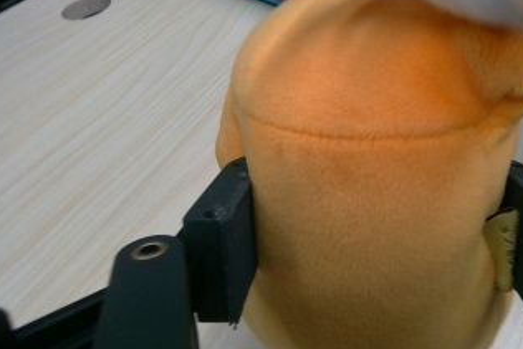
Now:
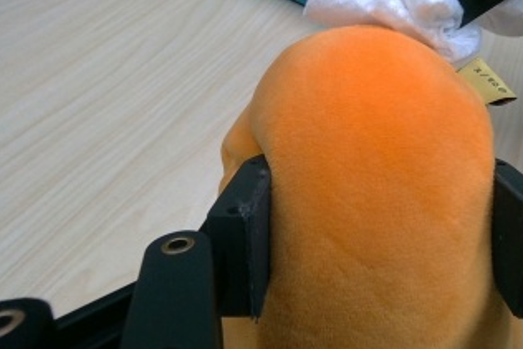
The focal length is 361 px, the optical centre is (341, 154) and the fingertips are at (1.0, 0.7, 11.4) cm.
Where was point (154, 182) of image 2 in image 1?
[158, 209]
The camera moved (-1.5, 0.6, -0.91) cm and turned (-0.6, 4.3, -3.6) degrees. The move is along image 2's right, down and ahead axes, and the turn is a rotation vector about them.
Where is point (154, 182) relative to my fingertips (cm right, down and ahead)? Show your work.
In image 1: (158, 209)
Lens distortion: small
Corrected for the turn = (158, 209) rotated by (0.6, -4.3, 3.6) degrees = (120, 194)
Shift in x = 120 - 154 = -34 px
Pixels from centre = 120 - 341 = -221 px
Depth = (focal length × move right - pixels from centre × move ahead) / shift = (361 × (-1.5) - (-221) × (-0.91)) / (-34) = (-541.5 - 201.11) / (-34) = -742.61 / (-34) = 21.8 cm
Right of the camera = (x - centre x) × depth / focal length = (154 - 341) × 21.8 / 361 = -11.3 cm
Down from the camera = (y - centre y) × depth / focal length = (182 - 154) × 21.8 / 361 = 1.7 cm
Offset = (right, down, depth) - fingertips = (-11.3, 1.7, 21.8) - (1.0, 0.7, 11.4) = (-12.3, 1.0, 10.4) cm
Would the fingertips close on that exact spot? no
